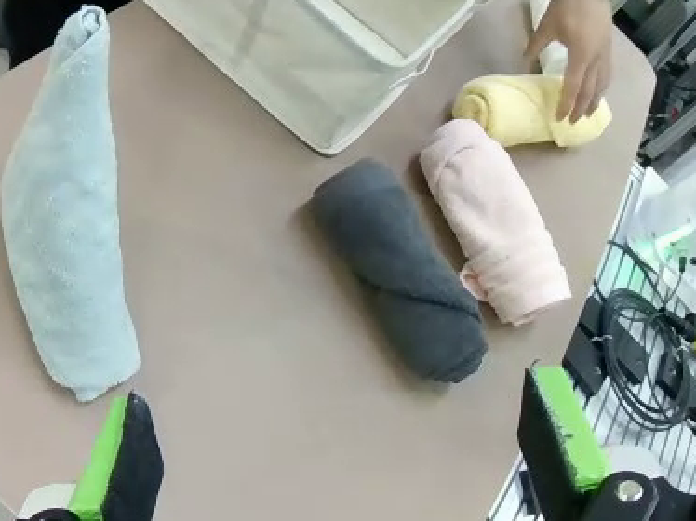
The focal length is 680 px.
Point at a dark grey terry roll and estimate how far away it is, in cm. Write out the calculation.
Pixel: (363, 207)
Edges: (338, 173), (466, 374)
Apparent size = sqrt((466 - 338)^2 + (374 - 173)^2) = 238 px
Real size ≈ 20.5 cm
Depth = focal length * real size / apparent size = 680 * 20.5 / 238 = 58.6 cm
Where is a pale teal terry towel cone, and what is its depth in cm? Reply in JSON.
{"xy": [60, 224], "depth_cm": 41.8}
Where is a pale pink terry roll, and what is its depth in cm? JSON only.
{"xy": [516, 272], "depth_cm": 61.2}
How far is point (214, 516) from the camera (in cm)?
46.6
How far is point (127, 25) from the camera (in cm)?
66.0
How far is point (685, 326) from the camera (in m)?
0.94
